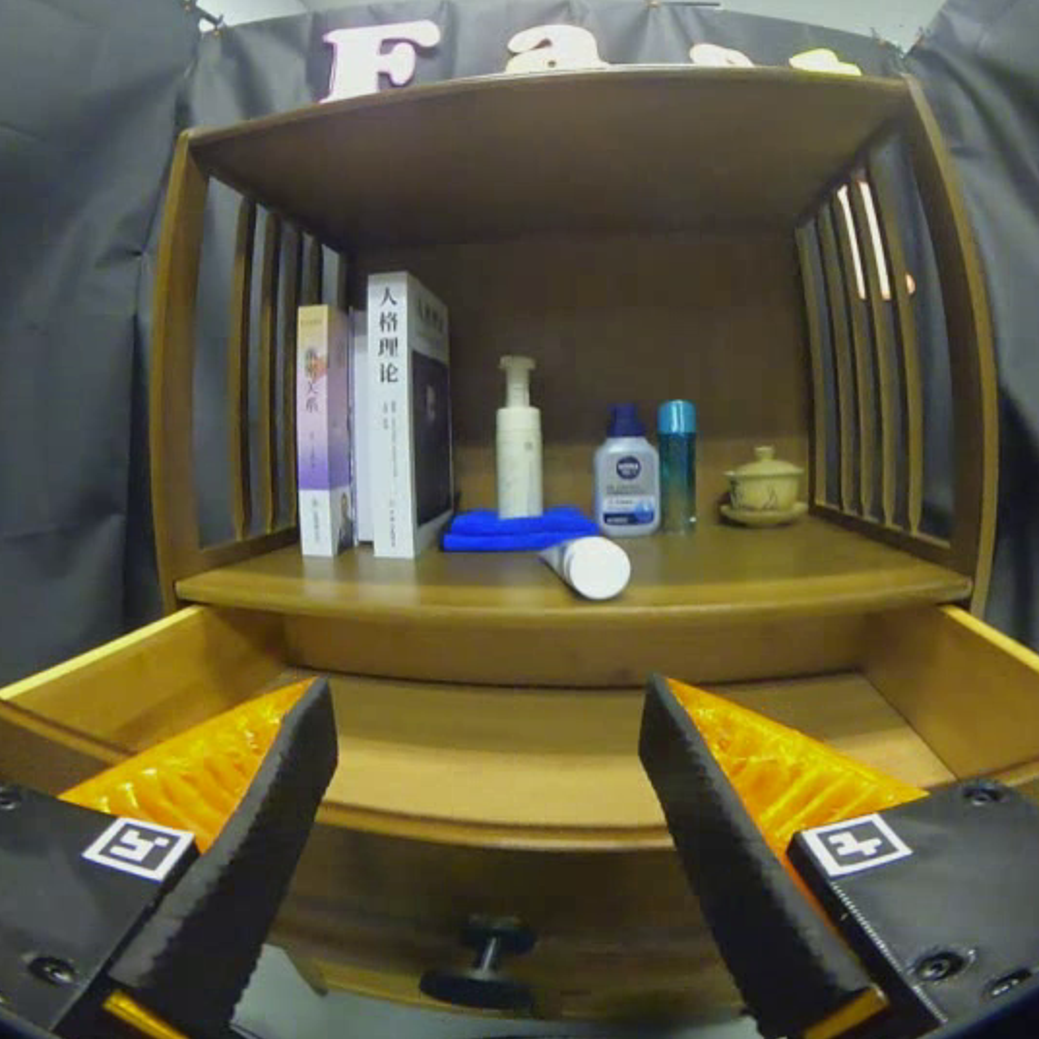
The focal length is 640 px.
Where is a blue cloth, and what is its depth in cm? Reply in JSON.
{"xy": [477, 534], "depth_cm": 54.2}
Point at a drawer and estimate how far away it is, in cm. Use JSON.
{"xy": [427, 863], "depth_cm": 15.7}
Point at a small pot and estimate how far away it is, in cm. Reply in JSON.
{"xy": [762, 485], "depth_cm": 57.0}
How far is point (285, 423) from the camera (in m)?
0.558
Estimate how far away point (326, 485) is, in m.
0.517
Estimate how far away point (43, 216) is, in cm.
82.8
